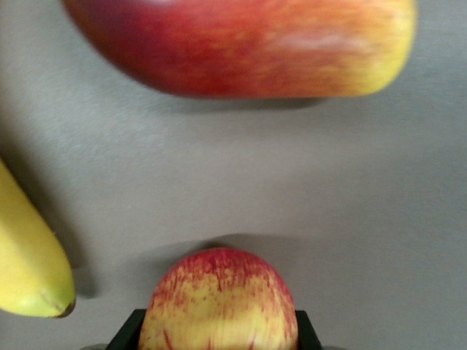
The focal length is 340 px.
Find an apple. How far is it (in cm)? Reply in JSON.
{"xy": [217, 341], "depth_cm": 11.3}
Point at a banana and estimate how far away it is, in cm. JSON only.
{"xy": [15, 265], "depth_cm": 14.4}
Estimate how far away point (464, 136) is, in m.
0.16
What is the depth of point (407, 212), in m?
0.17
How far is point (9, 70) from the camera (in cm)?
15.0
